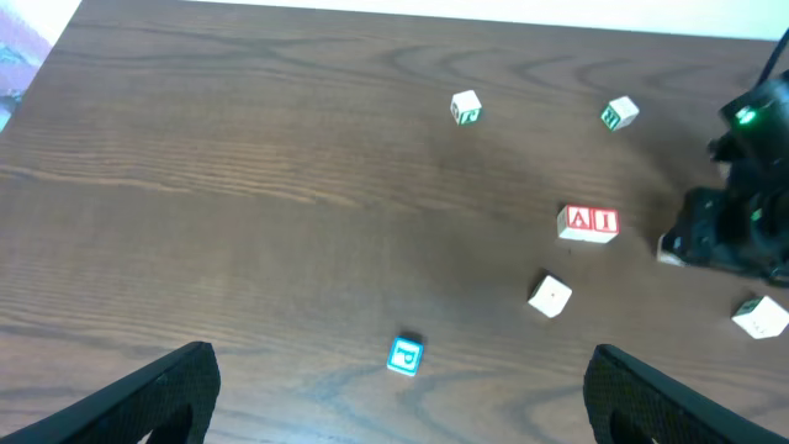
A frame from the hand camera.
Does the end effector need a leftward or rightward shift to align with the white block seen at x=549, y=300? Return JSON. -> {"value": "right"}
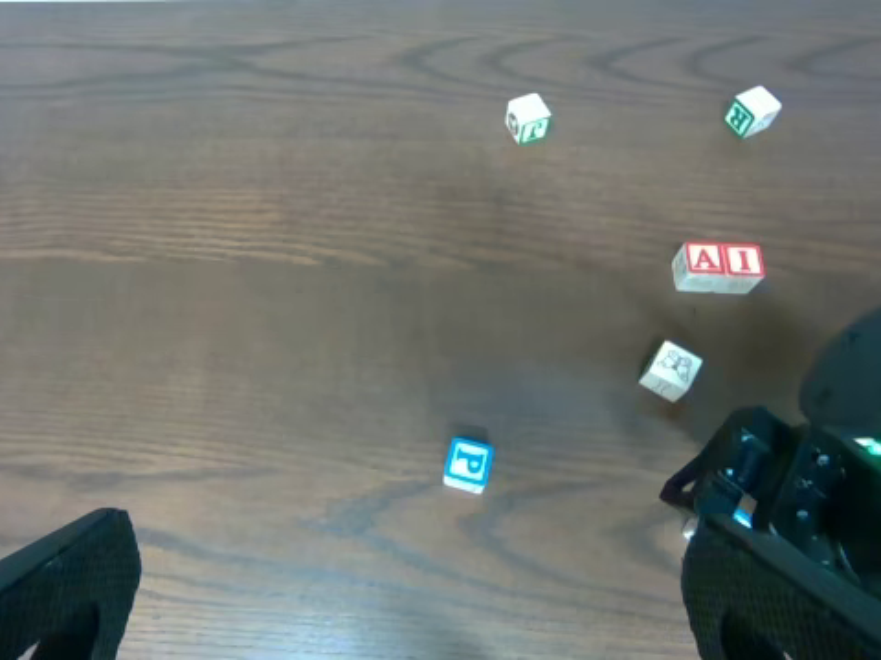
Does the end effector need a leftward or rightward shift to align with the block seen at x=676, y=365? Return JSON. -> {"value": "right"}
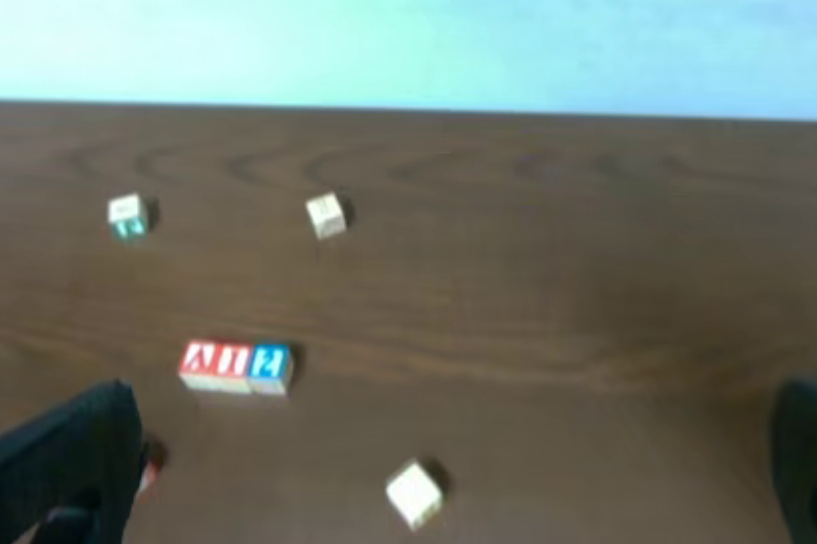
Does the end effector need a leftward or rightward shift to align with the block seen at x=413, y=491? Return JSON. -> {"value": "left"}
